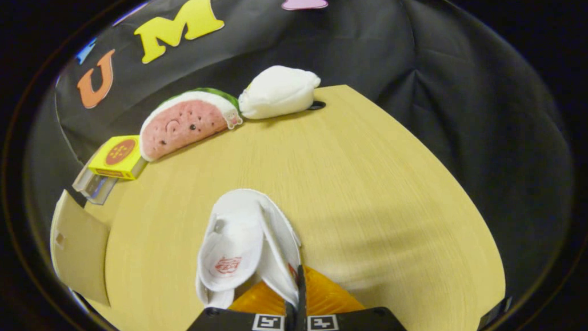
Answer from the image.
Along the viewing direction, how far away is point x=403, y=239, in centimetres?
roughly 15.0 cm
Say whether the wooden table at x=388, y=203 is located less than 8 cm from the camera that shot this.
no
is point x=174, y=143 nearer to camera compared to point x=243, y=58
yes
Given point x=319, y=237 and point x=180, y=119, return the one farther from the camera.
point x=180, y=119
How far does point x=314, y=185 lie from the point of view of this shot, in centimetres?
roughly 22.9 cm
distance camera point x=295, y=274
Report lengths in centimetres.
roughly 11.5 cm
